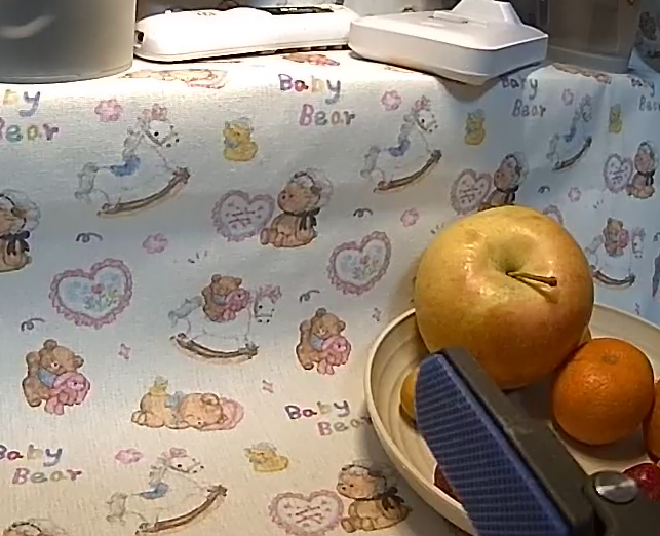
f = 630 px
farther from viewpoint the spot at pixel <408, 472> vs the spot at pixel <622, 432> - The spot at pixel <622, 432>
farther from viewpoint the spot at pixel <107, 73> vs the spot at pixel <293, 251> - The spot at pixel <293, 251>
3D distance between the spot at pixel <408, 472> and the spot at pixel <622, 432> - 11 centimetres
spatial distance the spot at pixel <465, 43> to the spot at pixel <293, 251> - 13 centimetres
